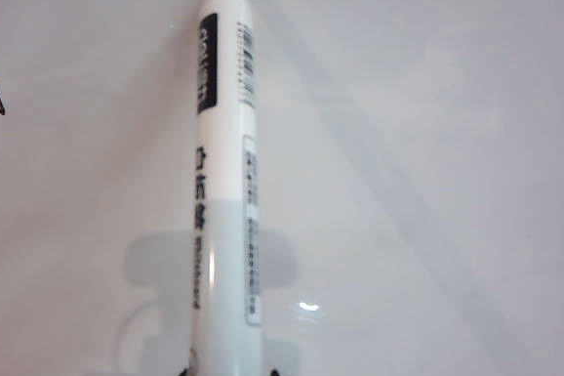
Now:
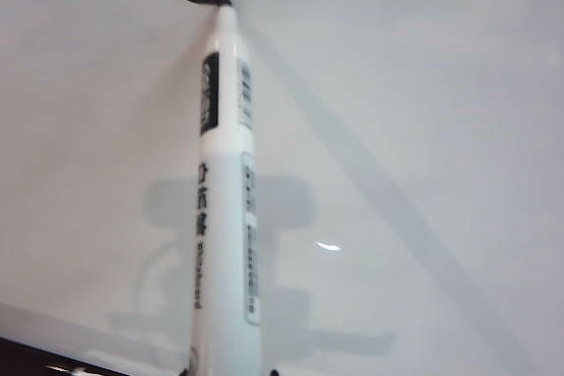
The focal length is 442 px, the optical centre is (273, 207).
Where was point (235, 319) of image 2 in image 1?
moved
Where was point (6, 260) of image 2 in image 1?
out of view
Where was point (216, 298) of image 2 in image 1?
moved
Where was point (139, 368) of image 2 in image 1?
out of view
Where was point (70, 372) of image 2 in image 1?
out of view
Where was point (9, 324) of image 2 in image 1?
out of view
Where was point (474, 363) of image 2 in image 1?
out of view
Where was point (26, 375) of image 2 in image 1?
out of view
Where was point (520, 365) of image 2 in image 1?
out of view
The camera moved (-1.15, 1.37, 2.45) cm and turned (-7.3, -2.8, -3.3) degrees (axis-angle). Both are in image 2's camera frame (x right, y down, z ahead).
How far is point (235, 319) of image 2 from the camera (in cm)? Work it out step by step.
Match in image 1: it moved, so can't triangulate
Depth ≈ 9.7 cm
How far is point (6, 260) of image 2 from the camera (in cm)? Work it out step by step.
Match in image 1: out of view, so can't triangulate
Depth ≈ 33.8 cm
